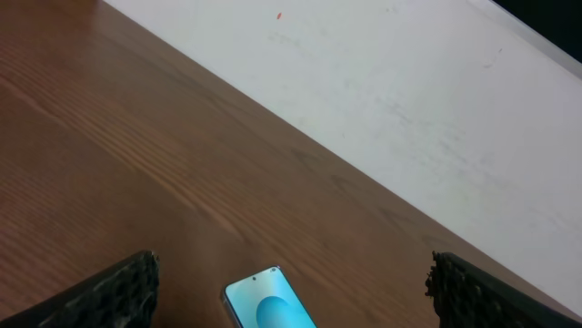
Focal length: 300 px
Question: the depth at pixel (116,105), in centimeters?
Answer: About 37.2 centimeters.

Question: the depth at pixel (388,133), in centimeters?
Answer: About 58.8 centimeters.

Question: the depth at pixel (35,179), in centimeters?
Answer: About 24.5 centimeters.

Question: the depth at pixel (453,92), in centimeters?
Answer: About 53.5 centimeters.

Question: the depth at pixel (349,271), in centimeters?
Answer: About 36.8 centimeters.

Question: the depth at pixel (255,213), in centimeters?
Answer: About 35.7 centimeters.

